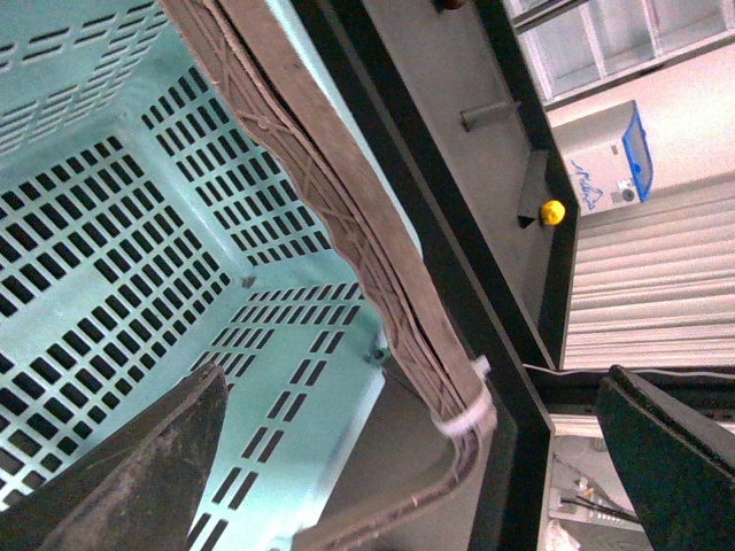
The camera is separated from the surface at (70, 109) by 33.0 centimetres.
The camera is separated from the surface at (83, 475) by 6.5 centimetres.
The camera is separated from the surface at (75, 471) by 6.7 centimetres.
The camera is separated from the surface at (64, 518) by 5.9 centimetres.
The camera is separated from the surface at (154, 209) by 41.6 centimetres.
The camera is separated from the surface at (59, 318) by 34.4 centimetres.
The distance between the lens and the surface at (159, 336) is 40.4 centimetres.
